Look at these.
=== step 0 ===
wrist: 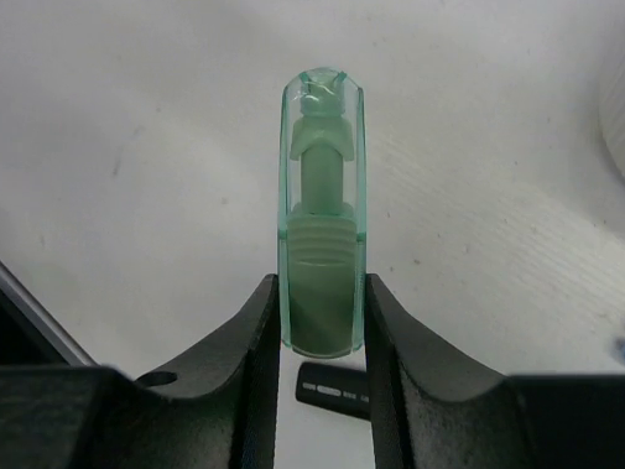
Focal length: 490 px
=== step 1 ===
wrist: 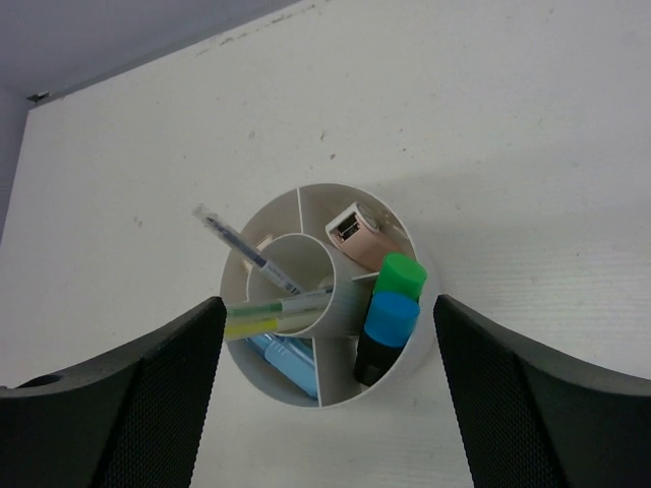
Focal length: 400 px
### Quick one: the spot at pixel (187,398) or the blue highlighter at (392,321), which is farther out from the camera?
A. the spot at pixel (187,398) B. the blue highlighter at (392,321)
B. the blue highlighter at (392,321)

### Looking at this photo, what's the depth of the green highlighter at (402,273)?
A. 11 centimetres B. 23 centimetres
B. 23 centimetres

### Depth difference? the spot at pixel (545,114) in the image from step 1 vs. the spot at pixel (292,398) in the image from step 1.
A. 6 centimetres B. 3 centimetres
A. 6 centimetres

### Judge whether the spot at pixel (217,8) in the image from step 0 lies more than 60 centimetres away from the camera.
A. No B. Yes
A. No

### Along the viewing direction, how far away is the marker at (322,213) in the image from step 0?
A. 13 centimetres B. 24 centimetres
A. 13 centimetres

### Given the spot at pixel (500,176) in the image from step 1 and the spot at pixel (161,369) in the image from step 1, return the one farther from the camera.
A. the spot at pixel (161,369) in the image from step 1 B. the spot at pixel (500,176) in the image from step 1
B. the spot at pixel (500,176) in the image from step 1

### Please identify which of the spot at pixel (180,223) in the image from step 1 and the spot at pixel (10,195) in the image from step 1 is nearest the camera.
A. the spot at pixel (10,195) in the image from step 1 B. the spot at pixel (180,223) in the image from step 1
B. the spot at pixel (180,223) in the image from step 1

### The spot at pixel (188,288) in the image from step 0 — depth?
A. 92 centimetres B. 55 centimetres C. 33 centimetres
C. 33 centimetres

